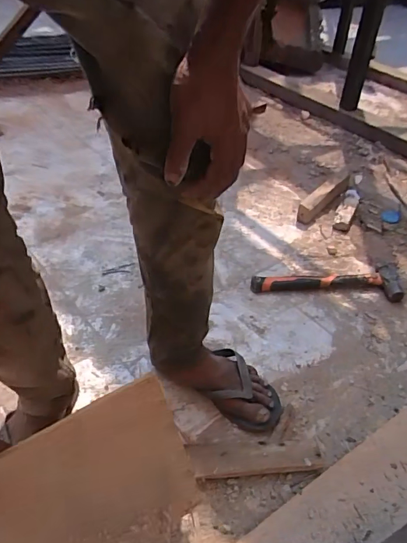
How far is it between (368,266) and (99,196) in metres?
0.77

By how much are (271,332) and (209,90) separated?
0.58 m

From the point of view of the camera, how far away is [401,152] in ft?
4.92

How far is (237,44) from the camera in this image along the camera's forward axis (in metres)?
0.43

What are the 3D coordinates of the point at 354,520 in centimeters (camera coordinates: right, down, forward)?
(22.5, 37.1, 59.1)

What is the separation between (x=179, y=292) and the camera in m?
0.65

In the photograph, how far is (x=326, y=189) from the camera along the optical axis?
4.219 feet

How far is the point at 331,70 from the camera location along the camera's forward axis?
2.15 meters

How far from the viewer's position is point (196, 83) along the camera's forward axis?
1.437ft

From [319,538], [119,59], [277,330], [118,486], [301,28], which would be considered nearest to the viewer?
[119,59]

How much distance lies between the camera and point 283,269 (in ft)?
3.56

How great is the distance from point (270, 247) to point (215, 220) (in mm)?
584

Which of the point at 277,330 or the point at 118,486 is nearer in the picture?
the point at 118,486

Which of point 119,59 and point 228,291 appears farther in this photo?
point 228,291

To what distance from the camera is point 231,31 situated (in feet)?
1.40

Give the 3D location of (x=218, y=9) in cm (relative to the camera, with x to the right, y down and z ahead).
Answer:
(1.6, -23.7, 41.8)

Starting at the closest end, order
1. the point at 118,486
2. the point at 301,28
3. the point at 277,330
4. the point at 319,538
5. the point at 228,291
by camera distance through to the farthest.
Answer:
the point at 118,486
the point at 319,538
the point at 277,330
the point at 228,291
the point at 301,28

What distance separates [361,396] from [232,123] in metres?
0.58

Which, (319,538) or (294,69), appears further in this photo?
(294,69)

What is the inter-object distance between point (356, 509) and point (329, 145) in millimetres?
1331

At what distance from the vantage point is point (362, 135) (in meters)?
1.67

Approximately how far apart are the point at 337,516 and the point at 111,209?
0.94 m

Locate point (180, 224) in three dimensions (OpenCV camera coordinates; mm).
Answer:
(-28, -60, 576)
